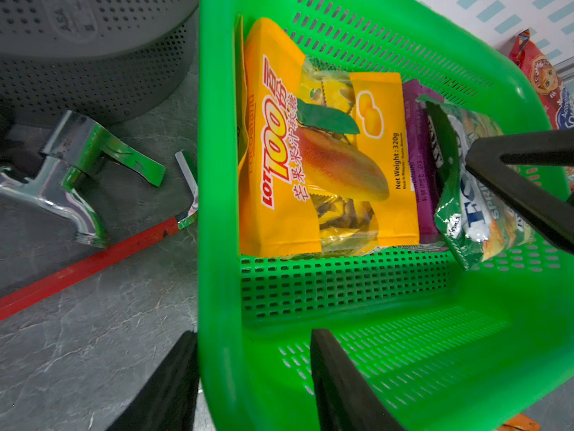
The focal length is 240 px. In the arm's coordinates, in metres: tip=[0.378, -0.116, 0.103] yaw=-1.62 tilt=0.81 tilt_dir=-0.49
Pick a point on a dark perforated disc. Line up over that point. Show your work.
Dark perforated disc: pixel (111, 87)
Where the gripper would land: (200, 312)
Offset right in the picture ≈ -0.074 m
Offset up in the picture ≈ 0.151 m
Picture right, in the arm's axes = (cos(yaw), sin(yaw)) = (cos(-1.62), sin(-1.62)) = (-0.049, -0.999)
Picture up, in the arm's axes = (-sin(yaw), cos(yaw)) = (0.999, -0.049)
Move = offset right × picture right + offset up × picture up = -0.074 × (-0.049, -0.999) + 0.151 × (0.999, -0.049) = (0.154, 0.067) m
Goal = tip + move = (0.378, -0.116) + (0.154, 0.067) = (0.532, -0.049) m
Distance to move = √(0.154² + 0.067²) = 0.168 m
Lined up to begin with (within 0.02 m)? 0.168 ≥ 0.02, so no
